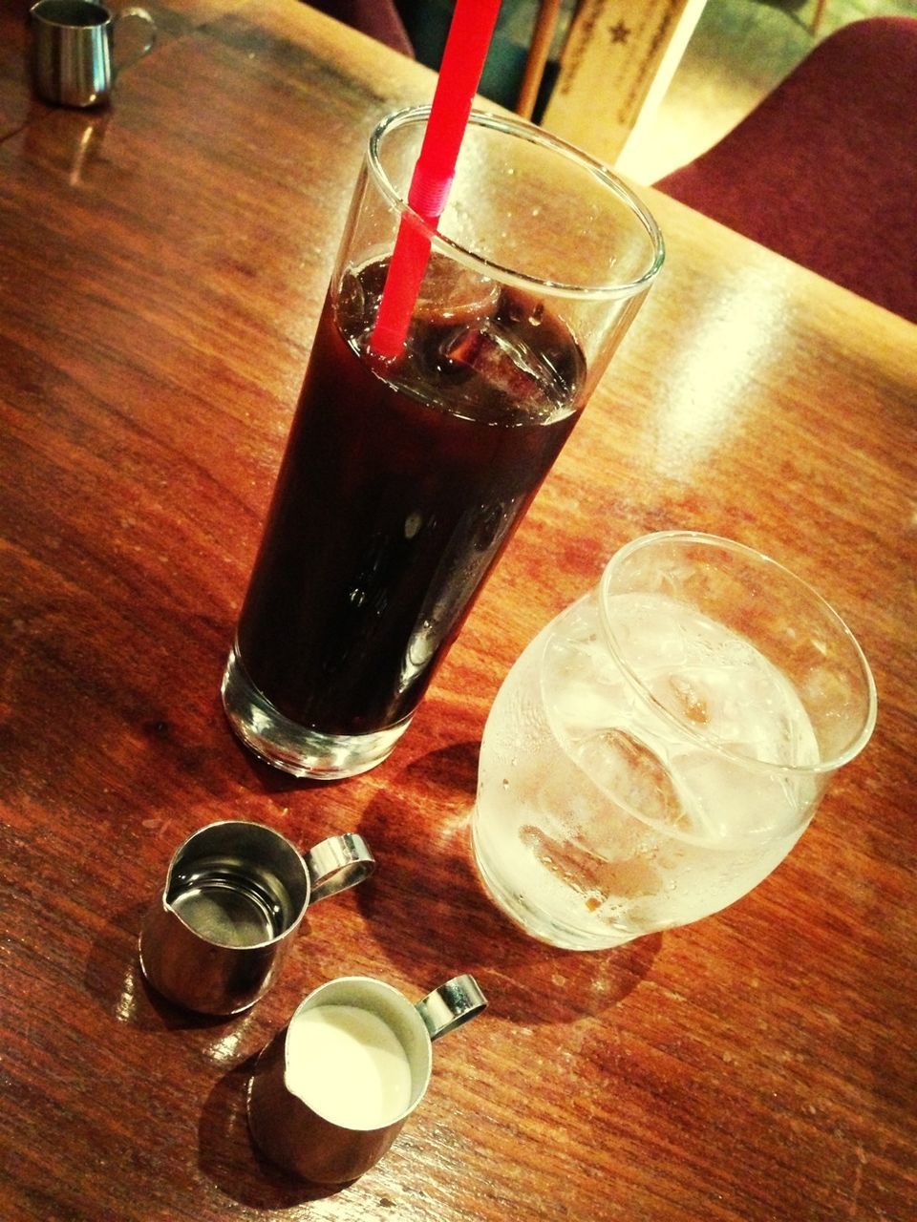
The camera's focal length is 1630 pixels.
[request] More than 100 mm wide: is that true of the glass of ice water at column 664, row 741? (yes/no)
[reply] no
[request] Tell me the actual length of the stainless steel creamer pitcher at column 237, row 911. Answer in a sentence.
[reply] Measured along its longest side, the stainless steel creamer pitcher at column 237, row 911 is about 54 mm.
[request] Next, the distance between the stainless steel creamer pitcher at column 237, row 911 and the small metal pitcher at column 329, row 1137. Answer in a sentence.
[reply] The distance separating the stainless steel creamer pitcher at column 237, row 911 and the small metal pitcher at column 329, row 1137 is roughly 60 mm.
